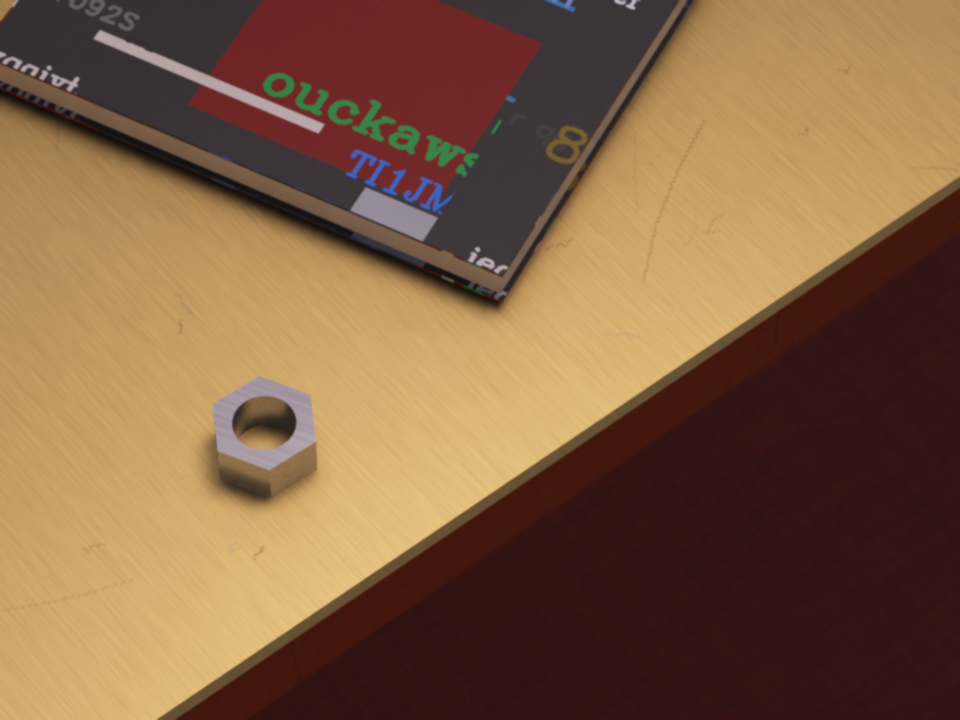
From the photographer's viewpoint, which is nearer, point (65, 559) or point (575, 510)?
point (65, 559)

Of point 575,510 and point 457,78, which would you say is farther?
point 575,510

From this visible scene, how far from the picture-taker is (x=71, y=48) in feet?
3.785

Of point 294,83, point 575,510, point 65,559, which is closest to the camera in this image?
point 65,559

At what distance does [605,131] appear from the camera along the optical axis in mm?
1154

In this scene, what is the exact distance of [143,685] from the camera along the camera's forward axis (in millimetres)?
1056

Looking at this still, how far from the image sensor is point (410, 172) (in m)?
1.130

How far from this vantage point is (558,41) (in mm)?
1157

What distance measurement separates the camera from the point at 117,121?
3.769 ft

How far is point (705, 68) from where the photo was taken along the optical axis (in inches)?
46.13

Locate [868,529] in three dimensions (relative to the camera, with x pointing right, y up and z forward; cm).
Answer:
(17.0, -7.4, 183.1)

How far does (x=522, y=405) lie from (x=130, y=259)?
11.6 cm

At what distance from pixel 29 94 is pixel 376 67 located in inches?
3.82

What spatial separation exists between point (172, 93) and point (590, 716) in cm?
68.2

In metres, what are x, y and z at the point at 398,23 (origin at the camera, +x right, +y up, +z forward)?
(-0.023, 0.093, 1.160)

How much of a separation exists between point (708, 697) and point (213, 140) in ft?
2.290

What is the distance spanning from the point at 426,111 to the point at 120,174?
86mm

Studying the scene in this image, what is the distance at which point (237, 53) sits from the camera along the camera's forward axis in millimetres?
1153

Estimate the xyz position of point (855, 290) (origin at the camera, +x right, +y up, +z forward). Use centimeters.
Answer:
(10.3, 1.9, 115.1)

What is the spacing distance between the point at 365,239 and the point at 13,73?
11.1 centimetres

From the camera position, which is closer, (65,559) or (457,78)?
(65,559)

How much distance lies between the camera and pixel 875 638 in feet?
5.902

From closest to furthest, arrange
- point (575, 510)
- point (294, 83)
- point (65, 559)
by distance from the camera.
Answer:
point (65, 559) → point (294, 83) → point (575, 510)
